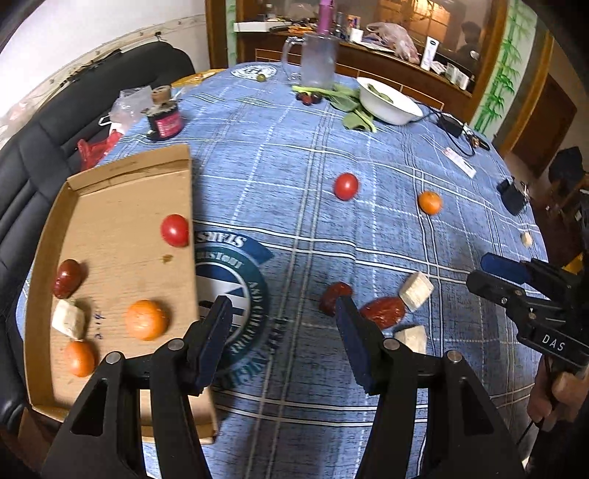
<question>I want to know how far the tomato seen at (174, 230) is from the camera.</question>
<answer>19.1 centimeters</answer>
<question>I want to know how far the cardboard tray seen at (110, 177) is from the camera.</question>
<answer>23.8 centimeters</answer>
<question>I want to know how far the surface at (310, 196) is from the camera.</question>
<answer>25.7 centimeters</answer>
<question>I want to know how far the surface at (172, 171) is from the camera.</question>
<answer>26.6 centimeters</answer>
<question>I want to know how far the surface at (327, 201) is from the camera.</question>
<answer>25.6 centimeters</answer>
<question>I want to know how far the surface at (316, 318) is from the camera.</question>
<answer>18.4 centimeters</answer>
